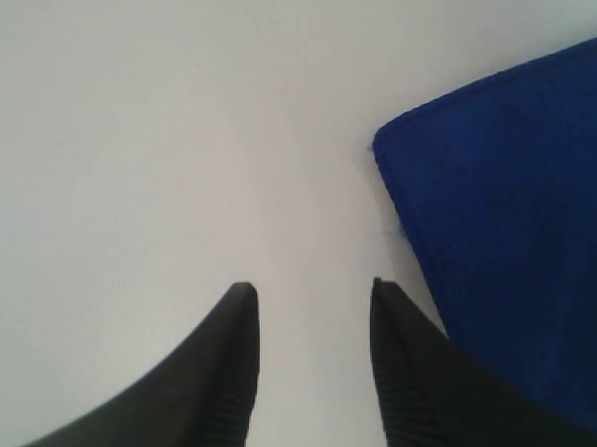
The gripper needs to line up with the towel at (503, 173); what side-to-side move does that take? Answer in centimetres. right by 7.8
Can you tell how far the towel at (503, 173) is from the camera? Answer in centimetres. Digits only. 19.8
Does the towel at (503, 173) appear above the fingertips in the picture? yes
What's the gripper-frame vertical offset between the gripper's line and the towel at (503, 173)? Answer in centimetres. up by 0.7
